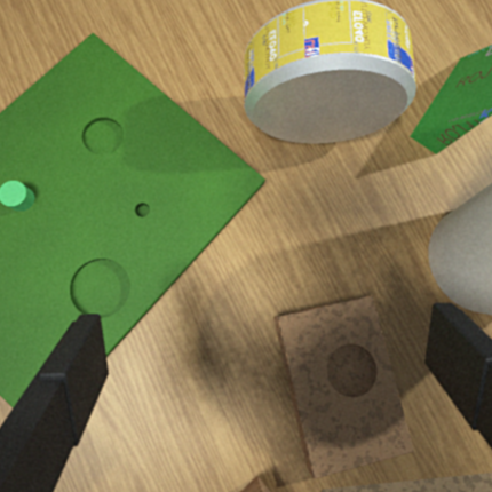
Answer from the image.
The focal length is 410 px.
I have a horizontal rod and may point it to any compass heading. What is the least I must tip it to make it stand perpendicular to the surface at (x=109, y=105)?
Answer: 90 degrees.
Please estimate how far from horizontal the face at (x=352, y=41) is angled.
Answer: 3 degrees.
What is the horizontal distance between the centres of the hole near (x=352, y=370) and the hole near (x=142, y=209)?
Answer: 14.0 cm.
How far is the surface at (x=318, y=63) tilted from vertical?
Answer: 42 degrees.
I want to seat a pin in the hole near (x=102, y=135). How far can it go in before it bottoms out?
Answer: 0.4 cm.
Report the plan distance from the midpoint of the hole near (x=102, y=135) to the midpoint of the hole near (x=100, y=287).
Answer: 8.5 cm.
